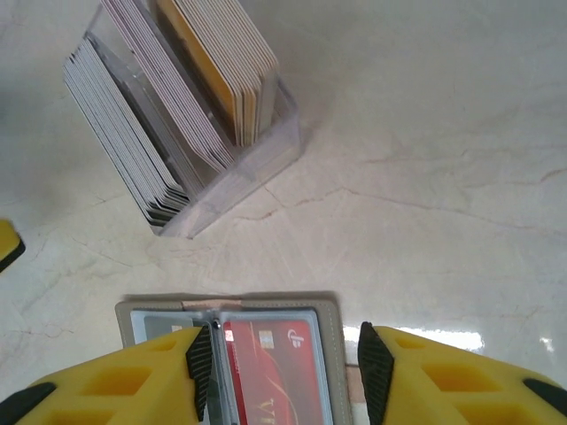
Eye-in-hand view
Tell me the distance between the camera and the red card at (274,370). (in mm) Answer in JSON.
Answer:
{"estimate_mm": 207}
